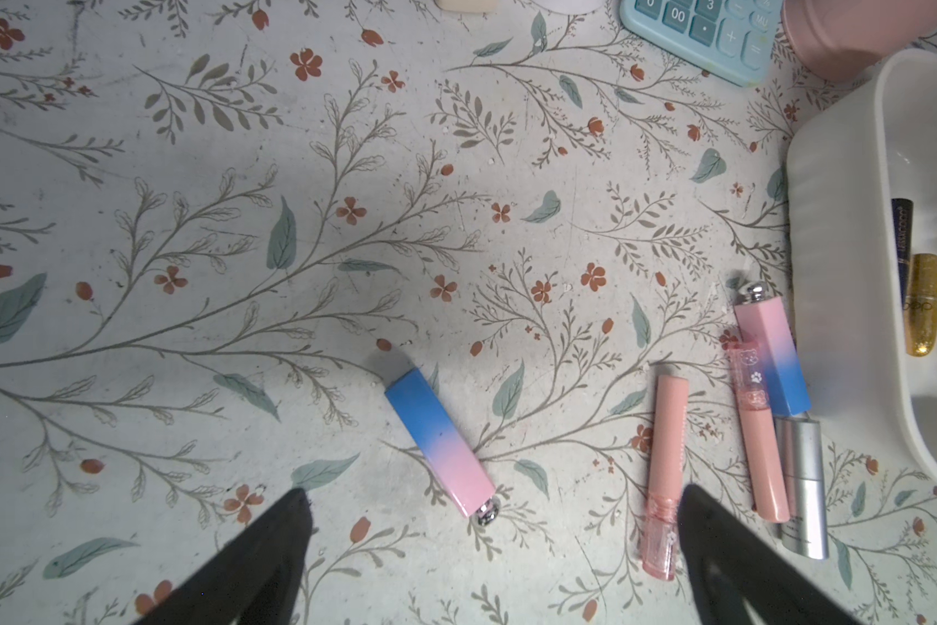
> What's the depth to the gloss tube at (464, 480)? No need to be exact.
~0.18 meters
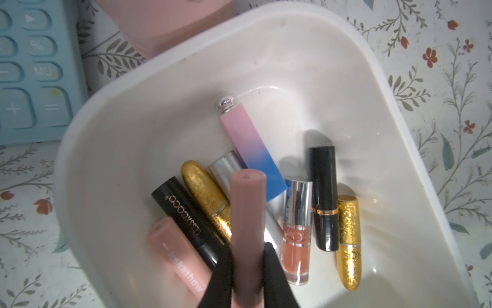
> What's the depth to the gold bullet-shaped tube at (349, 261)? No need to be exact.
~0.14 meters
